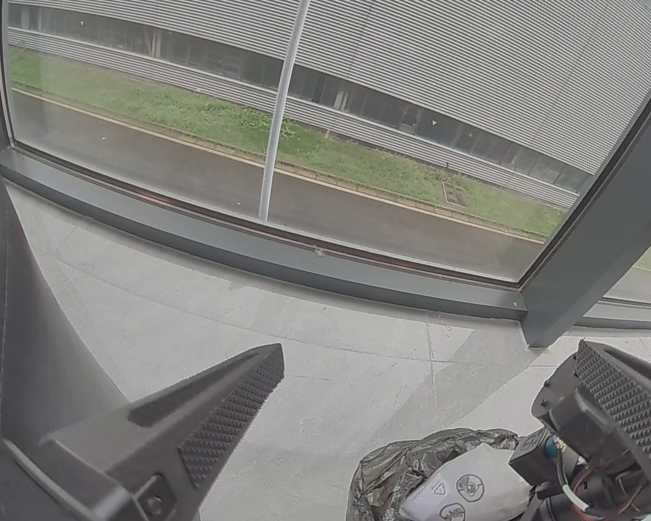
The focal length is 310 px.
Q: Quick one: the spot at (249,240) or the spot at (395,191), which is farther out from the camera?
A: It would be the spot at (249,240).
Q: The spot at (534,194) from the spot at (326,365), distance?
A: Around 53.3 cm.
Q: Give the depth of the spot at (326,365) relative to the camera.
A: The depth is 58.0 cm.
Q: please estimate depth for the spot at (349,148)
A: 54.4 cm.
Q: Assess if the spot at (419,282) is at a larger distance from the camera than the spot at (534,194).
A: Yep
